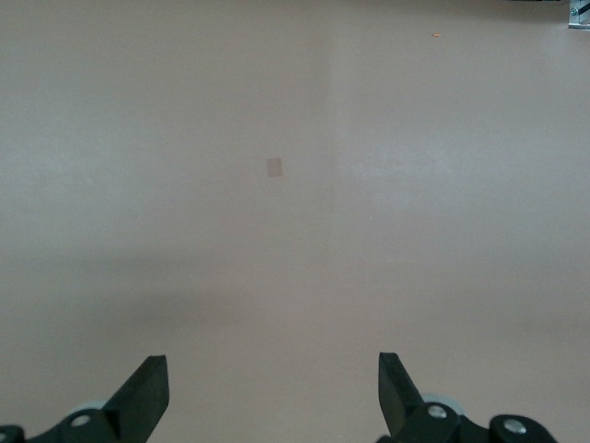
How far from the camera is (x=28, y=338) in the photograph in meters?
0.573

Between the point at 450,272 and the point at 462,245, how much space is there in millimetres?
50

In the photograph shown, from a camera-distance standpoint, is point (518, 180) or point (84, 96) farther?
point (518, 180)

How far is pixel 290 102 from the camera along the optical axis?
0.574 meters

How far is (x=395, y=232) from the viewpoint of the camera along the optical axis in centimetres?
59.7

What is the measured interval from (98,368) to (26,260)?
0.208m

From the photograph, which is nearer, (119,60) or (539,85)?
(119,60)

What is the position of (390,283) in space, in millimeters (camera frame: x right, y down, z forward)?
(156, 98, 601)

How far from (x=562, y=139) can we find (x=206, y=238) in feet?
2.040

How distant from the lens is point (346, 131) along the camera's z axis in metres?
0.582

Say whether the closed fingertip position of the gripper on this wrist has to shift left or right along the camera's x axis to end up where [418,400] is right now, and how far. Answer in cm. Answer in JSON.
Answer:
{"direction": "right", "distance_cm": 5.0}

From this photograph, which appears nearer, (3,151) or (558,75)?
(3,151)

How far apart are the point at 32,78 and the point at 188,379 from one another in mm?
537

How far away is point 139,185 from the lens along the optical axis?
1.865ft

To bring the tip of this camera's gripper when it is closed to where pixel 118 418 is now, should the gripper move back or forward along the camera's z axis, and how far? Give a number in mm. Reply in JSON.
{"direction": "back", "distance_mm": 51}

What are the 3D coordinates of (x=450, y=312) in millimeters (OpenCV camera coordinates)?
(262, 149, 610)

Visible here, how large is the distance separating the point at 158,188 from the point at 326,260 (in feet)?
0.973

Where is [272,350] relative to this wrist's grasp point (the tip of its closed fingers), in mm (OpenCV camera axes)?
(-32, 146, 432)

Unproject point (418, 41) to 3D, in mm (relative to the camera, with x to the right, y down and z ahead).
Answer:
(198, -300, 580)

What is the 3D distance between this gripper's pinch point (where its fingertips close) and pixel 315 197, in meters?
0.437

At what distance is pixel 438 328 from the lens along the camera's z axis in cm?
61.1

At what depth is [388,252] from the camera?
59.8 centimetres

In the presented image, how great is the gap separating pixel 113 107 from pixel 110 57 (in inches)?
3.03

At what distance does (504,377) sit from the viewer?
623 millimetres

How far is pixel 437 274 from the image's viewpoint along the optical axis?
1.984ft
